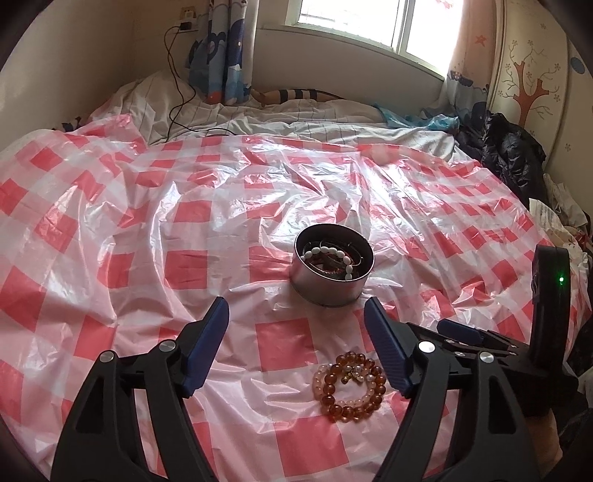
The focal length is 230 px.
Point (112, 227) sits 26.6 cm from the camera.
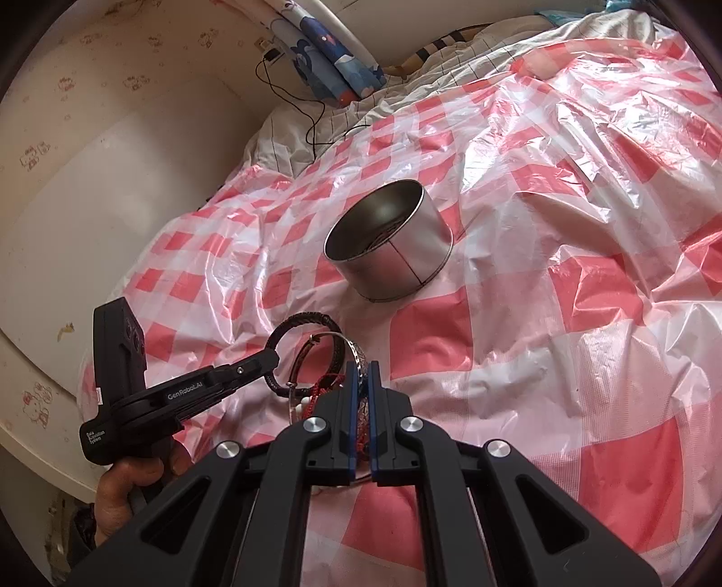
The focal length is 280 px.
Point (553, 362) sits 10.3 cm from the camera.
